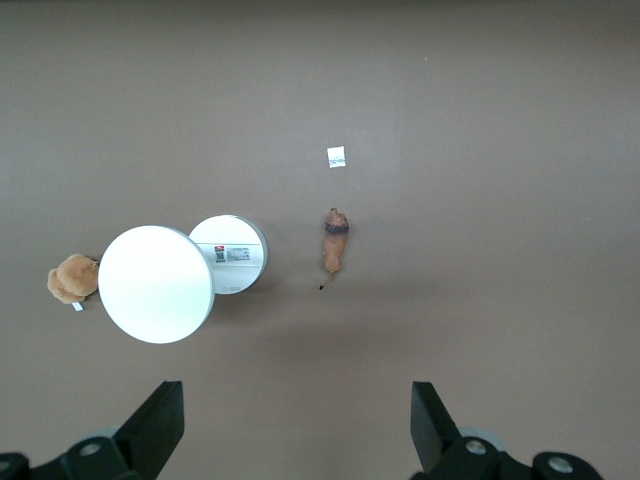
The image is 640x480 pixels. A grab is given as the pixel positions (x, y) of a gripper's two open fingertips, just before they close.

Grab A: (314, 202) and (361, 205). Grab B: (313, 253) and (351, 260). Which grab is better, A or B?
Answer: B

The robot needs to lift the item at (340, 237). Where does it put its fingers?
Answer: [[317, 240], [353, 242]]

